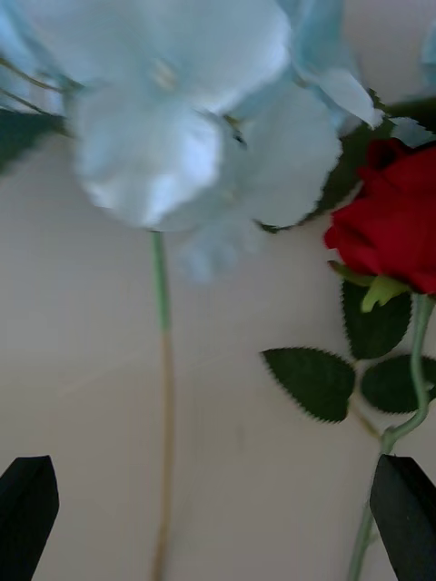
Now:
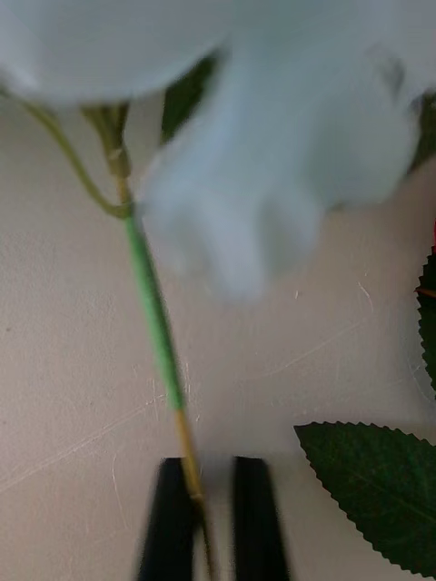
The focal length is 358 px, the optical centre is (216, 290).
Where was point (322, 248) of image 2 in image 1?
[276, 244]
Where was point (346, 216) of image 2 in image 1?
[290, 226]
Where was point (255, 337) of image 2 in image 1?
[236, 294]
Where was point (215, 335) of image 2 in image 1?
[213, 293]
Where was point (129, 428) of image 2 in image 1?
[163, 345]
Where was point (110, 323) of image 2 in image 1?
[153, 285]
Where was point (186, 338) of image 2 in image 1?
[196, 294]
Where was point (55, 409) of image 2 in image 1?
[121, 334]
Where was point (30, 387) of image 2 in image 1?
[106, 321]
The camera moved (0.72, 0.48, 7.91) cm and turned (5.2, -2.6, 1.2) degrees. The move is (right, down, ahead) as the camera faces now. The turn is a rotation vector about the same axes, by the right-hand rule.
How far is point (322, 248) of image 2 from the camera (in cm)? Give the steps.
Same point in image 1: (276, 244)
Lens distortion: small
Corrected for the turn = (276, 244) rotated by (-5.2, 2.6, -1.2) degrees = (292, 275)
Parallax in x = 292 - 322 = -30 px
Pixels from centre = 292 - 216 = 76 px
Depth = (focal length * move right - pixels from centre * move ahead) / parallax = (358 * 0.72 - 76 * 7.91) / (-30) = (257.76 - 601.16) / (-30) = -343.4 / (-30) = 11.4 cm
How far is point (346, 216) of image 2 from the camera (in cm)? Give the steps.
Same point in image 1: (290, 226)
Lens distortion: small
Corrected for the turn = (290, 226) rotated by (-5.2, 2.6, -1.2) degrees = (305, 257)
Parallax in x = 305 - 346 = -41 px
Pixels from centre = 305 - 216 = 89 px
Depth = (focal length * move right - pixels from centre * move ahead) / parallax = (358 * 0.72 - 89 * 7.91) / (-41) = (257.76 - 703.99) / (-41) = -446.23 / (-41) = 10.9 cm
